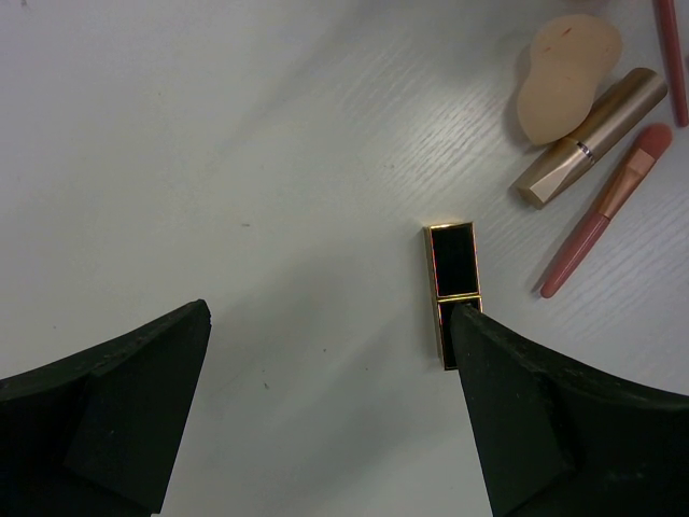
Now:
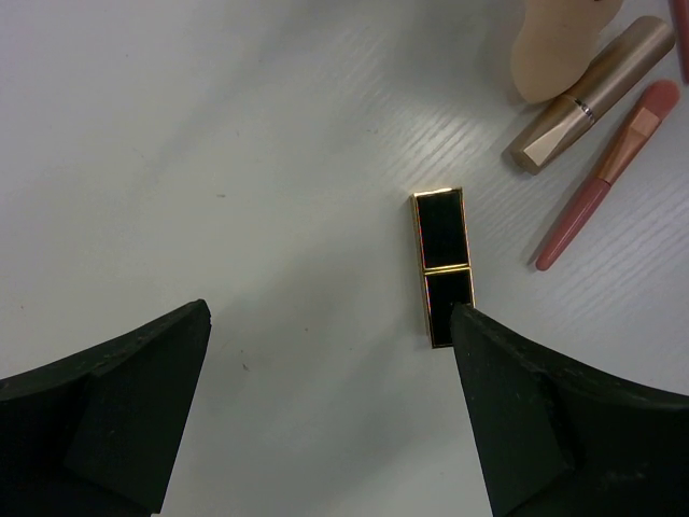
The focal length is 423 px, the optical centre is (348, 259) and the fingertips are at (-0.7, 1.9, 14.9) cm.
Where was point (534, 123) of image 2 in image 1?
[539, 162]
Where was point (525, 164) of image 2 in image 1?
[531, 199]
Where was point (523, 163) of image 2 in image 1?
[529, 198]
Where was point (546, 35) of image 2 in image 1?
[550, 85]
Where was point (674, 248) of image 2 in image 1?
[669, 276]
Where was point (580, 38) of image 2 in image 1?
[582, 88]
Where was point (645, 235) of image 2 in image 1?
[642, 264]
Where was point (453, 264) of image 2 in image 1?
[464, 292]
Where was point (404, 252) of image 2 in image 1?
[417, 279]
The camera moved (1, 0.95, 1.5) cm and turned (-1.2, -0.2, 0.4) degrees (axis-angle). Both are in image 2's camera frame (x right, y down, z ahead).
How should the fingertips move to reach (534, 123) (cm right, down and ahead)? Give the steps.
In image 1: (539, 162)
Lens distortion: small
With the camera's turn undone = (539, 162) rotated by (1.2, 0.2, -0.4) degrees = (541, 151)
Disparity in y = 151 - 123 = 28 px
Pixels from centre = 151 - 259 = -108 px
Depth = (focal length * move down - pixels from centre * move ahead) / disparity = (423 * 0.95 - (-108) * 1.5) / 28 = (401.85 - (-162)) / 28 = 563.85 / 28 = 20.1 cm
Right of the camera = (x - centre x) * depth / focal length = (534 - 348) * 20.1 / 423 = 8.8 cm
Down from the camera = (y - centre y) * depth / focal length = (123 - 259) * 20.1 / 423 = -6.5 cm
From the fingertips = (right, down, depth) - fingertips = (8.8, -6.5, 20.1) - (-0.7, 1.9, 14.9) = (9.5, -8.4, 5.2) cm
Would the fingertips close on that exact spot? no
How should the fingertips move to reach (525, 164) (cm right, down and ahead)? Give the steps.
In image 1: (531, 199)
Lens distortion: small
With the camera's turn undone = (531, 199) rotated by (1.2, 0.2, -0.4) degrees = (533, 189)
Disparity in y = 189 - 164 = 25 px
Pixels from centre = 189 - 259 = -70 px
Depth = (focal length * move down - pixels from centre * move ahead) / disparity = (423 * 0.95 - (-70) * 1.5) / 25 = (401.85 - (-105)) / 25 = 506.85 / 25 = 20.3 cm
Right of the camera = (x - centre x) * depth / focal length = (525 - 348) * 20.3 / 423 = 8.5 cm
Down from the camera = (y - centre y) * depth / focal length = (164 - 259) * 20.3 / 423 = -4.6 cm
From the fingertips = (right, down, depth) - fingertips = (8.5, -4.6, 20.3) - (-0.7, 1.9, 14.9) = (9.2, -6.5, 5.4) cm
Would the fingertips close on that exact spot? no
